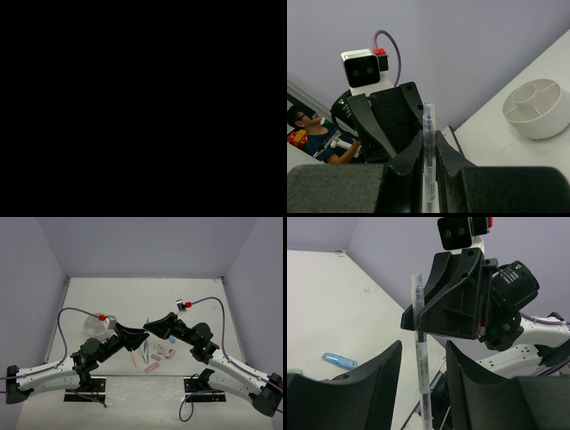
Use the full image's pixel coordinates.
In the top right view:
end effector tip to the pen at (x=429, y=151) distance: 2.3 cm
